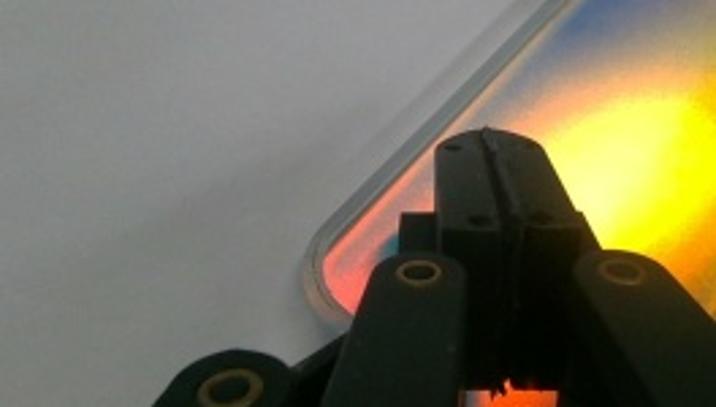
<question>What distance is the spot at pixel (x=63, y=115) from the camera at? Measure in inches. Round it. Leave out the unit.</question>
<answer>5</answer>
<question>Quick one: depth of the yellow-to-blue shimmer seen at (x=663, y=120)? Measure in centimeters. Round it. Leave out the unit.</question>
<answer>14</answer>
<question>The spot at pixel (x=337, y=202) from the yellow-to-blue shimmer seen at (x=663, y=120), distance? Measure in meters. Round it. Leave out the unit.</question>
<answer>0.09</answer>
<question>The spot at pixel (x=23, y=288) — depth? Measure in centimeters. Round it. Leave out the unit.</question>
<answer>11</answer>
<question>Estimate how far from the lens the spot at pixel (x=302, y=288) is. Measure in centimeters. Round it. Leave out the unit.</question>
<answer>12</answer>
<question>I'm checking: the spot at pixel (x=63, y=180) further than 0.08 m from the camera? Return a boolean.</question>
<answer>True</answer>
